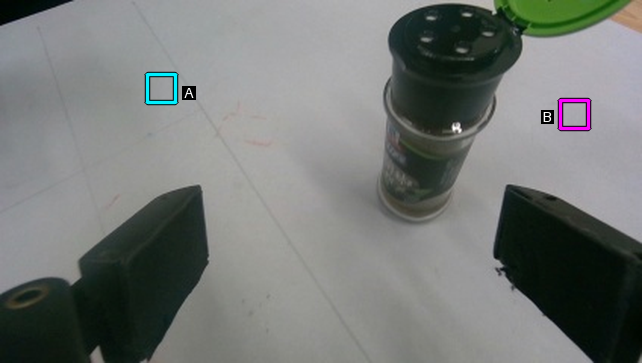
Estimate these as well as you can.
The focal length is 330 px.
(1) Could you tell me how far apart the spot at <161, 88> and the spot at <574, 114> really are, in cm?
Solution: The distance from the spot at <161, 88> to the spot at <574, 114> is 30.1 centimeters.
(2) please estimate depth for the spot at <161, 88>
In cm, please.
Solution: The spot at <161, 88> appears at a camera distance of 26.6 centimeters.
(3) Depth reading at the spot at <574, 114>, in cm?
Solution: The spot at <574, 114> appears at a camera distance of 21.1 centimeters.
